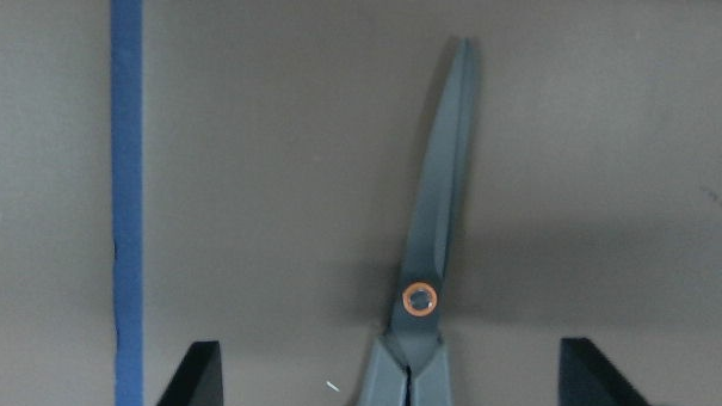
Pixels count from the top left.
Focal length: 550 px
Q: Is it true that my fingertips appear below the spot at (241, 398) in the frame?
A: no
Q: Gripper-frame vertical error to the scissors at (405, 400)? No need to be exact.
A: 2 centimeters down
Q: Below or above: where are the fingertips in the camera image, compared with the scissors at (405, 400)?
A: above
